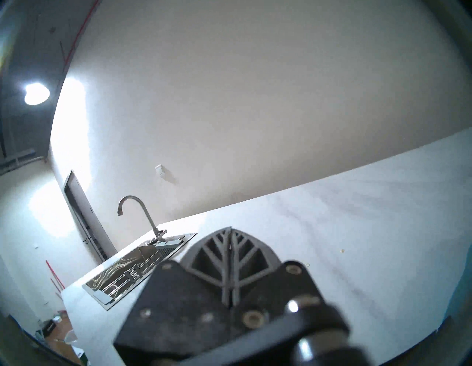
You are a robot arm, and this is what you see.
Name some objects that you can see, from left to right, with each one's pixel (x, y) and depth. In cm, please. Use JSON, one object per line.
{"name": "grey door", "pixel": [95, 233], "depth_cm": 263.2}
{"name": "stainless steel sink", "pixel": [114, 283], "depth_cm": 63.7}

